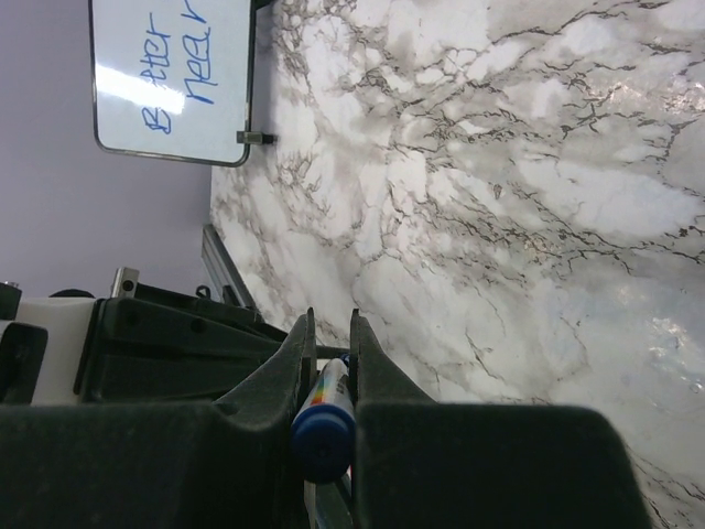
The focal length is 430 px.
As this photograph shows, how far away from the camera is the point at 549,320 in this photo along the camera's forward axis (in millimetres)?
191

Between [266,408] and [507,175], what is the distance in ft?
0.574

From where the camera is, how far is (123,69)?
490 mm

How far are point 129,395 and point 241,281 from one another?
43.7 cm

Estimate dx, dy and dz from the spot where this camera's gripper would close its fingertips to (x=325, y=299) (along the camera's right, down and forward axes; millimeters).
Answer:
(-21, 9, 240)

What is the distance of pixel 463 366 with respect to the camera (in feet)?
0.791

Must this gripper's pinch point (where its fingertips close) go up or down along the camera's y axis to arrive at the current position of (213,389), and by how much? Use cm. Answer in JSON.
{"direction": "down", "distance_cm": 4.4}

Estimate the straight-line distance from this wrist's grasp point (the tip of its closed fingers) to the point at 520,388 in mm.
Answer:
110

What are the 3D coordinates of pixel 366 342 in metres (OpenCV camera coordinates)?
(0.003, 0.019, 0.110)

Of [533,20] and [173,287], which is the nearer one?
[533,20]

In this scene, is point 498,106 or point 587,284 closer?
point 587,284

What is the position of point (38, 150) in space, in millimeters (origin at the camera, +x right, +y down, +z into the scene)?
(-480, -176, 646)

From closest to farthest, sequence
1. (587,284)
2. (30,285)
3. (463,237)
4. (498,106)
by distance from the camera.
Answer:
(587,284), (498,106), (463,237), (30,285)

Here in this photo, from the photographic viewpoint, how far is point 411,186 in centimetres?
27.1

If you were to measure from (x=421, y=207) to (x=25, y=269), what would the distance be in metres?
0.749

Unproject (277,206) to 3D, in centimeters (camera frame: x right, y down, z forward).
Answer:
(-8.7, -6.7, 48.3)

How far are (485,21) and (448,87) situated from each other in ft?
0.118

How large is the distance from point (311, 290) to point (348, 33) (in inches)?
8.71

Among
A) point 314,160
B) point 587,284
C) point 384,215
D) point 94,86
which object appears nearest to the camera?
point 587,284

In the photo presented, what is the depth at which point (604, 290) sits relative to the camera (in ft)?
0.554

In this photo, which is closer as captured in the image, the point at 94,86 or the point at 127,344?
the point at 127,344

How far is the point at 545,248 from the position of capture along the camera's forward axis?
0.191m

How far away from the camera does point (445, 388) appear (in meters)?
0.255

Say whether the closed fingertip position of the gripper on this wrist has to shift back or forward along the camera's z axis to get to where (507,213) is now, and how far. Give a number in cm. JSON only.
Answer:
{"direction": "forward", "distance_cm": 5.9}

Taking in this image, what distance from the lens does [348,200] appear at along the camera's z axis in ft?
1.119

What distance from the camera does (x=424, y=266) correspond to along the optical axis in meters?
0.265

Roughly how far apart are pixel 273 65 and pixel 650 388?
17.68 inches
